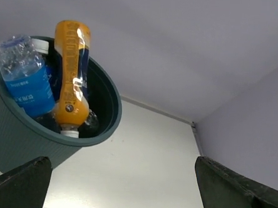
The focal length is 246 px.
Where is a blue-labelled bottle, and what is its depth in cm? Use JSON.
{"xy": [27, 84], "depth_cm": 33.9}
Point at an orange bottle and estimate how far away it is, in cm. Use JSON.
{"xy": [71, 68], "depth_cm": 40.7}
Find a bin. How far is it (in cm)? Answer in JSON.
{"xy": [24, 143], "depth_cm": 40.1}
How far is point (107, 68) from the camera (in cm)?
82.3
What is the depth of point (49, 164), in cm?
14.9
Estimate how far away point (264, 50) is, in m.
0.850
